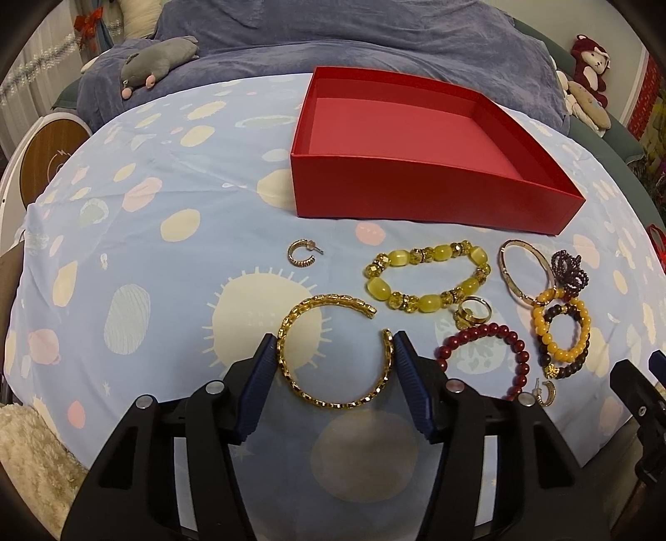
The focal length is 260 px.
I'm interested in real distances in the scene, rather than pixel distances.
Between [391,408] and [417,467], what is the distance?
3.5cm

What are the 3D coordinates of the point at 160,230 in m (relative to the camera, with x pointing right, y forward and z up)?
(-0.132, 0.161, 0.031)

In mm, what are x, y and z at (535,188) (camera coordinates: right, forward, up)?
(141, 131, 57)

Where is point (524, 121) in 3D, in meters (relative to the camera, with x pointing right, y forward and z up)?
(0.394, 0.350, 0.308)

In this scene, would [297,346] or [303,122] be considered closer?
[297,346]

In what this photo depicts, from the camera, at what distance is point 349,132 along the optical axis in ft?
0.77

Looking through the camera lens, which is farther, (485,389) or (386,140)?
(386,140)

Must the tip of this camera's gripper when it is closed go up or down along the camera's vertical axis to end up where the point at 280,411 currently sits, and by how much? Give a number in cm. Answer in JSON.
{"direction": "down", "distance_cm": 3.1}

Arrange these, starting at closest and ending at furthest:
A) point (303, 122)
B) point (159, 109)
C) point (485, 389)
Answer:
point (485, 389) → point (303, 122) → point (159, 109)

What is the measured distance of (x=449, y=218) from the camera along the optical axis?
165mm

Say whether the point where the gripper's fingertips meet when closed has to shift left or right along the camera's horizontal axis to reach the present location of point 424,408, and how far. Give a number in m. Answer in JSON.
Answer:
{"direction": "right", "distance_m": 0.030}

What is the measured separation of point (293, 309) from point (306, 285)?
16 mm

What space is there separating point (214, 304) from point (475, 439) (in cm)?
13.7

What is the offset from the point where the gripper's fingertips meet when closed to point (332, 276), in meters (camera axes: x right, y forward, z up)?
(0.000, 0.015, 0.032)

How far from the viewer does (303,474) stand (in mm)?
89

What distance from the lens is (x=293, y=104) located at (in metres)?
0.28

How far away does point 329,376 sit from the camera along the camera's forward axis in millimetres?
116

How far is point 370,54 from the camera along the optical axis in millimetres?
668

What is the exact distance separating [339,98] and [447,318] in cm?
30.9

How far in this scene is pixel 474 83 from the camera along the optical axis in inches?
26.25

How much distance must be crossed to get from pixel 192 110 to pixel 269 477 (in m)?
0.44

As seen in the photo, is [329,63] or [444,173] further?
[329,63]

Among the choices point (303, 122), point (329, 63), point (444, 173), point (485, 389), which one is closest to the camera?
point (485, 389)

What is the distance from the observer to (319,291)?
14.0cm

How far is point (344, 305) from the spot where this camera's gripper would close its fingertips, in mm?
18

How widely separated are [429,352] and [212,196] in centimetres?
18.6

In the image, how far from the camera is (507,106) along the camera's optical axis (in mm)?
684
